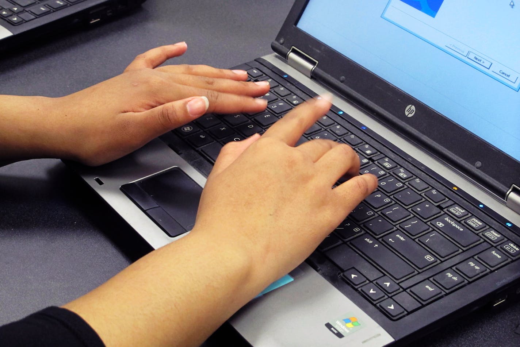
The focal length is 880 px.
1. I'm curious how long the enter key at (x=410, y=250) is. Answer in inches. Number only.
1.6
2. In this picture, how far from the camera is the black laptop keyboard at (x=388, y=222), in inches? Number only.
26.1
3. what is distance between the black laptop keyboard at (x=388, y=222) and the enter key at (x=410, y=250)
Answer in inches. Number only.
1.3
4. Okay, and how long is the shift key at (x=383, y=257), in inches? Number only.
1.9
